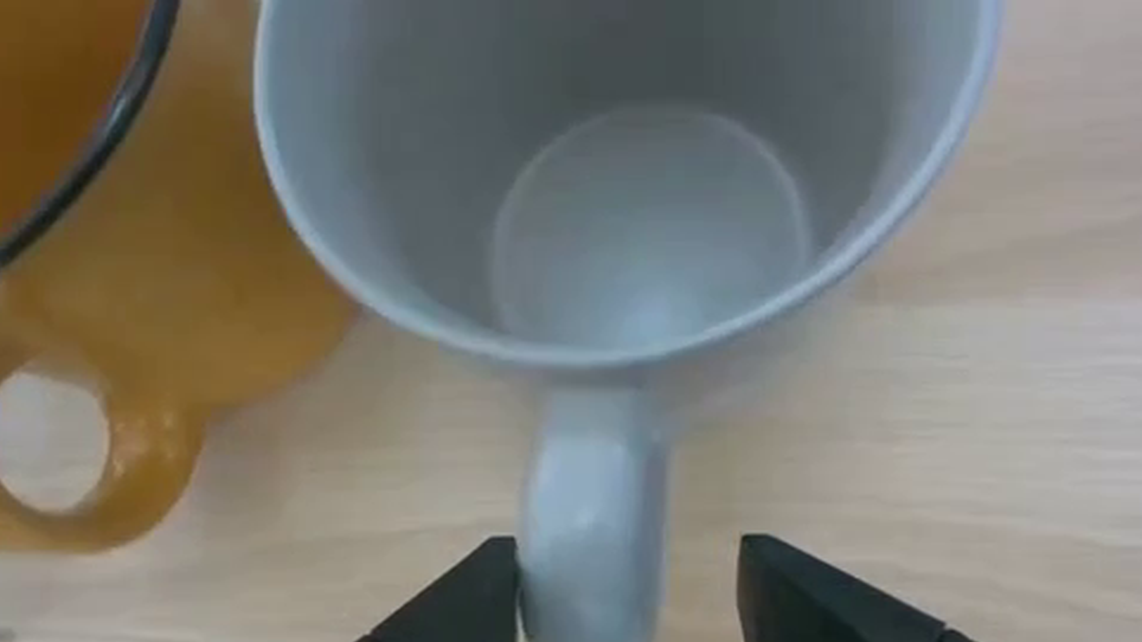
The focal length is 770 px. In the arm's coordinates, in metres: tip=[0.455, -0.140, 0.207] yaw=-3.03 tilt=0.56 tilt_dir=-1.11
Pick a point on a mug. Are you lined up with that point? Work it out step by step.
Mug: pixel (43, 233)
Going straight down, the gripper lands at: (627, 558)
Error right in the image ≈ -0.082 m
Error up in the image ≈ 0.046 m
Image right, in the arm's axes = (cos(yaw), sin(yaw)) = (cos(-3.03), sin(-3.03)) = (-0.994, -0.111)
Image up, in the arm's axes = (-sin(yaw), cos(yaw)) = (0.111, -0.994)
Move = error right × image right + error up × image up = -0.082 × (-0.994, -0.111) + 0.046 × (0.111, -0.994) = (0.087, -0.037) m
Target = tip + move = (0.455, -0.140) + (0.087, -0.037) = (0.542, -0.177) m
Length of the move = √(0.087² + (-0.037)²) = 0.095 m
Lined up (within 0.02 m)? 0.095 ≥ 0.02, so no
